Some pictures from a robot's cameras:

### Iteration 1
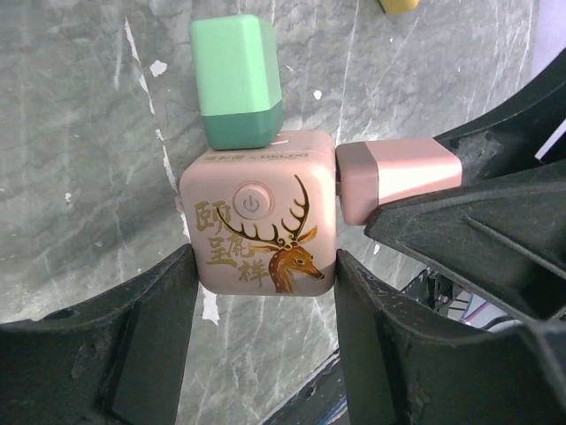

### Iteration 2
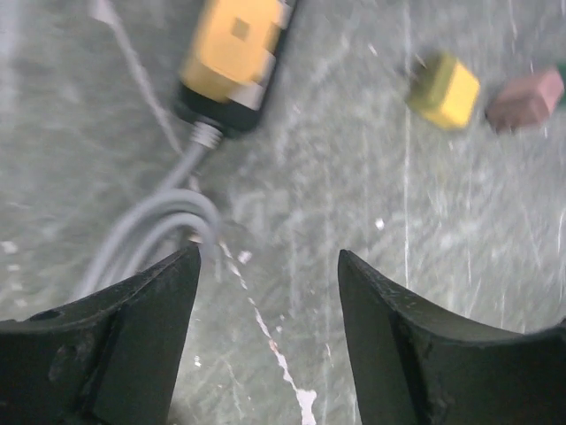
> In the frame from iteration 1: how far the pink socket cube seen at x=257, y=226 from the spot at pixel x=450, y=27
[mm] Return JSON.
{"answer_mm": 337}
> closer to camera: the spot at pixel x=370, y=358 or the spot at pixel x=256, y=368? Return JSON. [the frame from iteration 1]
{"answer": "spot at pixel x=370, y=358"}
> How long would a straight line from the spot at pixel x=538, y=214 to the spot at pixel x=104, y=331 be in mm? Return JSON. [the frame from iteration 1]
{"answer_mm": 142}
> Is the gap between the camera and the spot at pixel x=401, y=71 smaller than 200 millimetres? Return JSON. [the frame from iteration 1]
{"answer": false}
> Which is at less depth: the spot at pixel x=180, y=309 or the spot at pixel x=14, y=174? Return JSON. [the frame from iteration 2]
{"answer": "spot at pixel x=180, y=309"}
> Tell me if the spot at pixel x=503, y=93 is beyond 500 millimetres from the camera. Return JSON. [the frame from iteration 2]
{"answer": false}
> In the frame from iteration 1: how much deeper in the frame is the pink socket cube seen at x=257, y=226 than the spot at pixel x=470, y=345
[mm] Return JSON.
{"answer_mm": 82}
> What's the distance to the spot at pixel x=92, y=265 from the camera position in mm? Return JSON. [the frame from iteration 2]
{"answer_mm": 192}
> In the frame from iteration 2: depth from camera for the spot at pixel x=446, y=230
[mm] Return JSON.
{"answer_mm": 304}
